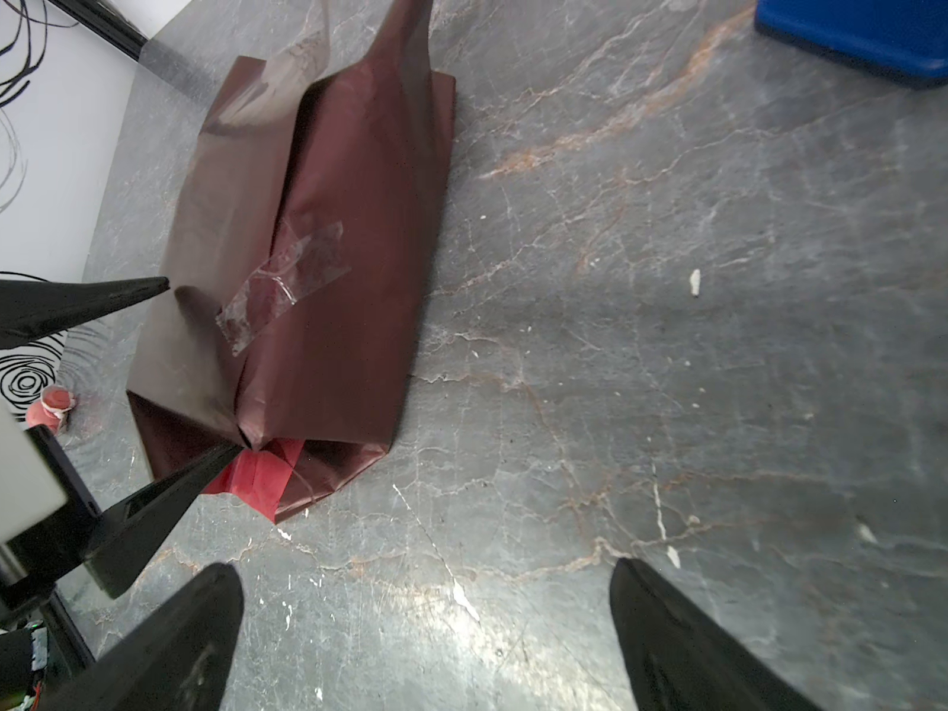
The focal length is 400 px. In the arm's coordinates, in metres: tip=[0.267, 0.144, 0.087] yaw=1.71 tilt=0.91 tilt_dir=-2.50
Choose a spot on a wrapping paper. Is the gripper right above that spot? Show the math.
Wrapping paper: pixel (272, 361)
Where the gripper would land: (534, 543)
Offset right in the picture: about -0.072 m
Offset up in the picture: about 0.063 m
Picture right, in the arm's axes = (cos(yaw), sin(yaw)) = (cos(1.71), sin(1.71)) = (-0.139, 0.990)
Picture up, in the arm's axes = (-sin(yaw), cos(yaw)) = (-0.990, -0.139)
Move = offset right * picture right + offset up * picture up = -0.072 * (-0.139, 0.990) + 0.063 * (-0.990, -0.139) = (-0.052, -0.080) m
Target = tip + move = (0.267, 0.144) + (-0.052, -0.080) = (0.215, 0.064) m
Distance to move = sqrt((-0.052)^2 + (-0.080)^2) = 0.095 m
Lined up (within 0.02 m)? 0.095 >= 0.02, so no
